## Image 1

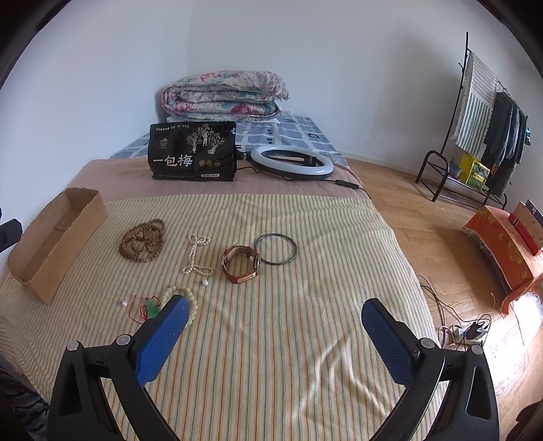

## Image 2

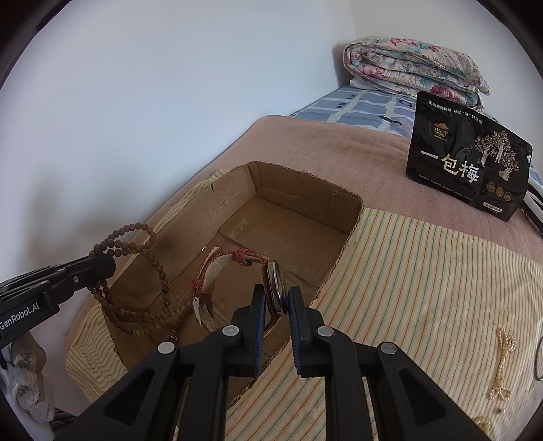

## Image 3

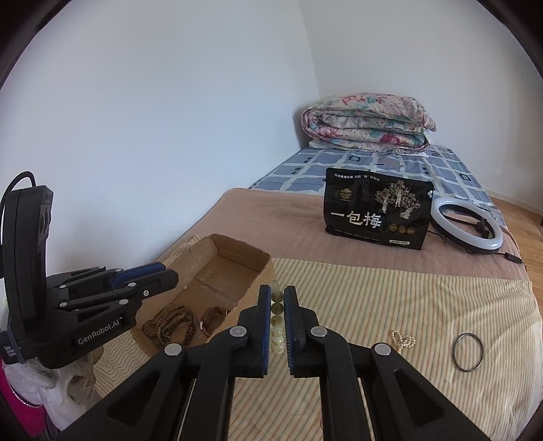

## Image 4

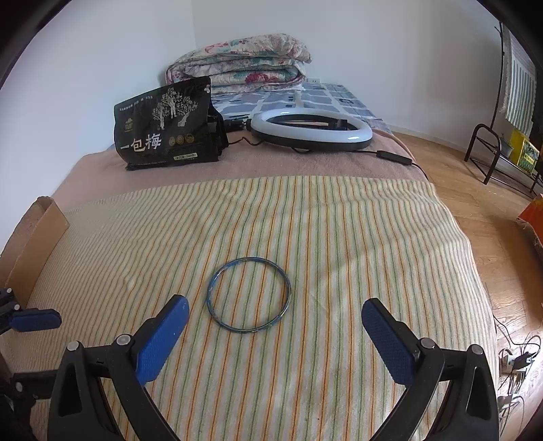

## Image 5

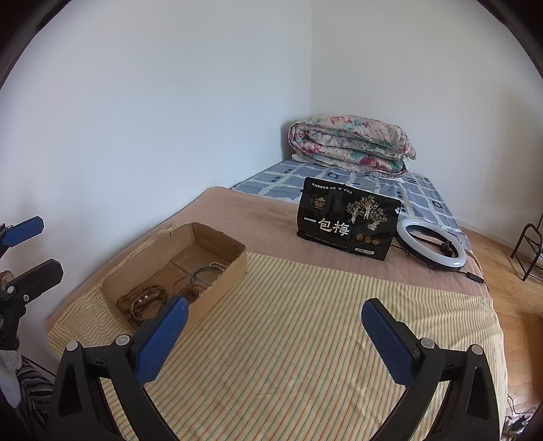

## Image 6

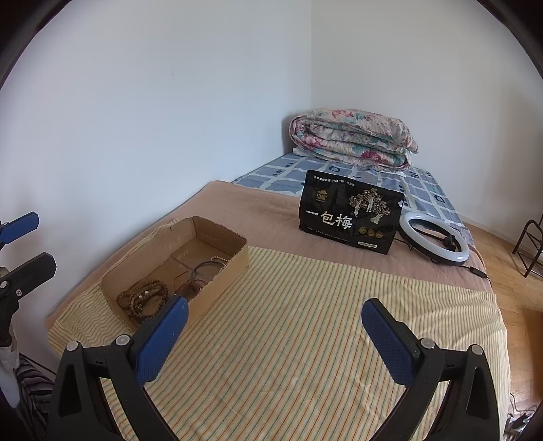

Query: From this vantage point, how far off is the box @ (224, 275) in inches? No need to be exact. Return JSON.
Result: {"answer_in": 13}
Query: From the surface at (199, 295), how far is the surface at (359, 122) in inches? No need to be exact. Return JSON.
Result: {"answer_in": 44}
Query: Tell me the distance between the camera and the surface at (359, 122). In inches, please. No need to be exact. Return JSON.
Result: {"answer_in": 37}
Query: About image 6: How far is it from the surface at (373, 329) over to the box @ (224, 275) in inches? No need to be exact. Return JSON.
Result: {"answer_in": 11}
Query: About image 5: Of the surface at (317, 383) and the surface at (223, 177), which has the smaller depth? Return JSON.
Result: {"answer": "surface at (317, 383)"}
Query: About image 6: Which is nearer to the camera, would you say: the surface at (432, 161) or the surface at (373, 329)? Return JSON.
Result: {"answer": "surface at (373, 329)"}
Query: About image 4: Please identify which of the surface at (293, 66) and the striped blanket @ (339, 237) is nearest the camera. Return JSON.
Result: {"answer": "striped blanket @ (339, 237)"}
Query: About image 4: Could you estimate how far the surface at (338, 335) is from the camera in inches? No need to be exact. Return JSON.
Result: {"answer_in": 6}
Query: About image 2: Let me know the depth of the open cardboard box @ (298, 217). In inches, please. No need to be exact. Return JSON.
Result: {"answer_in": 10}
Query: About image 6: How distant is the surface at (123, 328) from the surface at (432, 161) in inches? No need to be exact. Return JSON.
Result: {"answer_in": 75}
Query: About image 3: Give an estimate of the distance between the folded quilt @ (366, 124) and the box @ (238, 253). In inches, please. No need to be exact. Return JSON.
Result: {"answer_in": 38}
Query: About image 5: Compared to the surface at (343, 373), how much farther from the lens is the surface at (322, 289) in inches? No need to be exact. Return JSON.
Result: {"answer_in": 6}
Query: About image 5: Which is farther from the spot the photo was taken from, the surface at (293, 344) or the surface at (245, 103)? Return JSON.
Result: {"answer": "surface at (245, 103)"}
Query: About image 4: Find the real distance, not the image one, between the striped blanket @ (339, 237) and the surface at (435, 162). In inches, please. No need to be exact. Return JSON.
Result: {"answer_in": 53}
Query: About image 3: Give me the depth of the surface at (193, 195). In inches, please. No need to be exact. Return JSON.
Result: {"answer_in": 24}
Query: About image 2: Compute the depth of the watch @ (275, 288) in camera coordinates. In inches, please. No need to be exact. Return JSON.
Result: {"answer_in": 4}
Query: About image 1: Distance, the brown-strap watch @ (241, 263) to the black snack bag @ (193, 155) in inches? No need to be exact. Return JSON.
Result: {"answer_in": 13}
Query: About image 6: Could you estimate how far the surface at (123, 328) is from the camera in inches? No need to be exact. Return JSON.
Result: {"answer_in": 11}
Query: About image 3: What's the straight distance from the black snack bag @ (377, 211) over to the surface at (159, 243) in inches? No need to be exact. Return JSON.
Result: {"answer_in": 22}
